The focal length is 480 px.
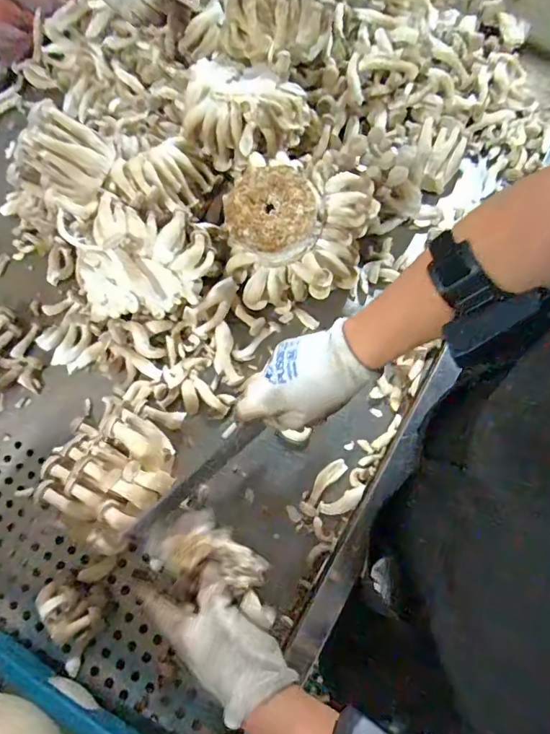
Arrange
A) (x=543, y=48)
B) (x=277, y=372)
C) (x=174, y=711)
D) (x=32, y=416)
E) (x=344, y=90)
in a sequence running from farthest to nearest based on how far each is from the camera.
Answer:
(x=543, y=48) > (x=344, y=90) > (x=32, y=416) > (x=174, y=711) > (x=277, y=372)

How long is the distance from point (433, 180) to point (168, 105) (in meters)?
0.443

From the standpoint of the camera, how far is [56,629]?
0.505 meters

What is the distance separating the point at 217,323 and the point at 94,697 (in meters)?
0.433

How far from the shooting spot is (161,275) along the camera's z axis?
1.903ft

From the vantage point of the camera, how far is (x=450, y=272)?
0.369m

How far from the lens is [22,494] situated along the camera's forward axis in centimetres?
58.9

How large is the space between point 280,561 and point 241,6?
715 millimetres

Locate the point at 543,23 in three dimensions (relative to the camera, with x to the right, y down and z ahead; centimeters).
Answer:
(48.8, -62.4, 87.2)

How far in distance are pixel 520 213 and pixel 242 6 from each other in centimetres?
53.1

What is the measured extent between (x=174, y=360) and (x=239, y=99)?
34.6 centimetres

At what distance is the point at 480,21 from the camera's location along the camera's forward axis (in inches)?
33.57

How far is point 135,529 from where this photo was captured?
44.7cm

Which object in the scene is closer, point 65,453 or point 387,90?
point 65,453

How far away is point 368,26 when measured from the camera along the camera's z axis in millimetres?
758

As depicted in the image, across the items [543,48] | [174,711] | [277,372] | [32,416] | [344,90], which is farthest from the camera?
[543,48]

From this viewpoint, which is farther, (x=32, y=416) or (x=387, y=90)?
(x=387, y=90)

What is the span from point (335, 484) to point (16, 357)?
0.451m

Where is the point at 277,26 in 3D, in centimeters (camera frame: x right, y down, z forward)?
(0.3, -46.9, 65.9)

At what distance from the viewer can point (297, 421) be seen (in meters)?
0.449

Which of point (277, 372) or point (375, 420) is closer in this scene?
point (277, 372)

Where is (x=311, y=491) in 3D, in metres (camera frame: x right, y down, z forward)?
(0.043, 0.145, 0.557)

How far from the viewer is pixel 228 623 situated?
1.287ft
